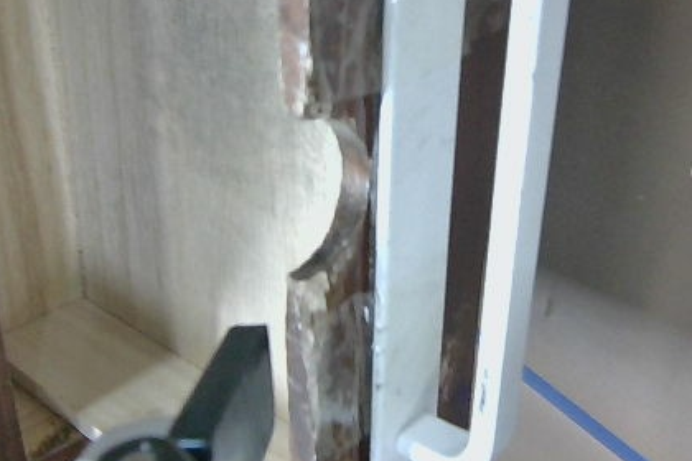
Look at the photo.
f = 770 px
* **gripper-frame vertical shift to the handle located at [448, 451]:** Down: 0.052 m.
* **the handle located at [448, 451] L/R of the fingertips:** Left.
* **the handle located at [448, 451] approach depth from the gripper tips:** 0.037 m.
